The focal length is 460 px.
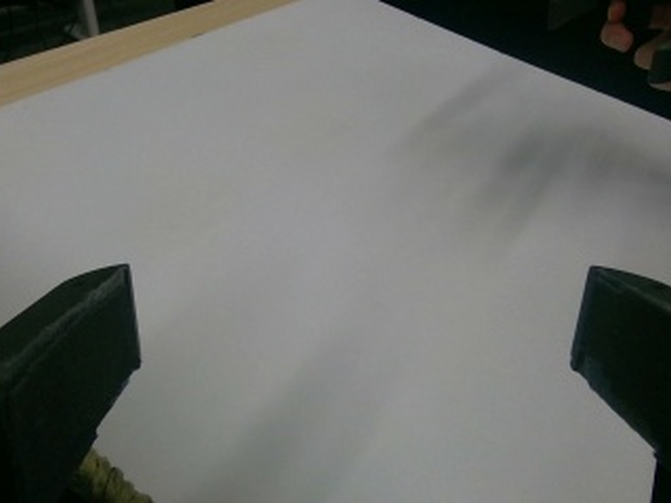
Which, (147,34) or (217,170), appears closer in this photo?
(217,170)

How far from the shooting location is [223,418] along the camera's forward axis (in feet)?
0.739

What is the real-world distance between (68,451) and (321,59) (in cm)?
50.2

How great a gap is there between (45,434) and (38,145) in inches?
13.79

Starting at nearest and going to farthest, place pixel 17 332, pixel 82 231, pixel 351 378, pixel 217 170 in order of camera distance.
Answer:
pixel 17 332 < pixel 351 378 < pixel 82 231 < pixel 217 170

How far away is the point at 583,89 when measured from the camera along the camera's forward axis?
563 millimetres

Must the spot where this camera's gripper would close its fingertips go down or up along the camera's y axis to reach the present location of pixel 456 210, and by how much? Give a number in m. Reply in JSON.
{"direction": "up", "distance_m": 0.039}

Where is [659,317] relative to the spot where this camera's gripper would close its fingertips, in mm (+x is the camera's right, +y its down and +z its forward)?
(46, 4, -40)

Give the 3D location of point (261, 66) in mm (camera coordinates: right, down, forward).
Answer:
(-78, -194, 470)

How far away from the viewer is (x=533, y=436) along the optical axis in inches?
9.83

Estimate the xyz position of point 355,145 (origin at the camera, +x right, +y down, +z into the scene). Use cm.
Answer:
(1.7, -9.4, 40.3)

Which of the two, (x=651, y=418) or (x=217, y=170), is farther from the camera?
(x=217, y=170)

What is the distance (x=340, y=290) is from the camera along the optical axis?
29.3cm

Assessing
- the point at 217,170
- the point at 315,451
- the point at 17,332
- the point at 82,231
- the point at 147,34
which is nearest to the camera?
the point at 17,332

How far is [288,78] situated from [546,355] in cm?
34.8

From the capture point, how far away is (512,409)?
25.9 cm

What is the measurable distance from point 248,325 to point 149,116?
226mm

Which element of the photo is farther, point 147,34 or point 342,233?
point 147,34

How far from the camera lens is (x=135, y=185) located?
12.69 inches

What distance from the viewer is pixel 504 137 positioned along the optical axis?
45.7 centimetres

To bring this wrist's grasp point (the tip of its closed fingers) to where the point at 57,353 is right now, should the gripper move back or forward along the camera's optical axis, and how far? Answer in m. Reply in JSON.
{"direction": "back", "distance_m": 0.053}

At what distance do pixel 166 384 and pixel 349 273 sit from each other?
5.20 inches

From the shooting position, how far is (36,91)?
407 mm

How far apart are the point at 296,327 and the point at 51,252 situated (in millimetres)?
159

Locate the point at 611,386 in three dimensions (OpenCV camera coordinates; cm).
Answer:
(4.8, 2.4, 8.2)

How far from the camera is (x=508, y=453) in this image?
0.241m

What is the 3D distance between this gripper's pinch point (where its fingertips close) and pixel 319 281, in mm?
183
